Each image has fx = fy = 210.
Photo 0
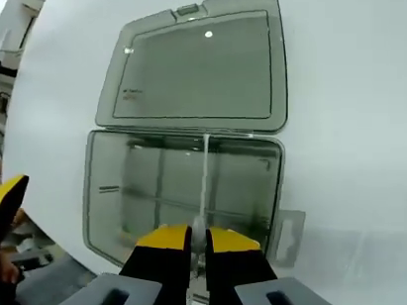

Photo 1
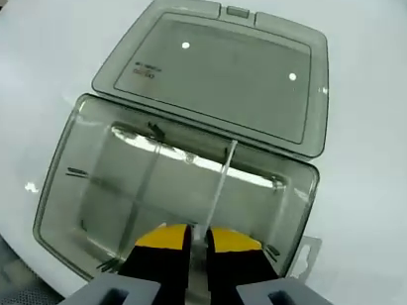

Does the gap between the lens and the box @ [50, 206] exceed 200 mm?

no

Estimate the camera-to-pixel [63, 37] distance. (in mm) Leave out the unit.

201

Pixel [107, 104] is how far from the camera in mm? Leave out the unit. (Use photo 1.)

134

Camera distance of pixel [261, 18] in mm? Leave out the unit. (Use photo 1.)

147

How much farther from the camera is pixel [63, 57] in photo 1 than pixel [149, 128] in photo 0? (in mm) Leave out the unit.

33

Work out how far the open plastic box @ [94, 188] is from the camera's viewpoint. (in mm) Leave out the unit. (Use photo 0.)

177

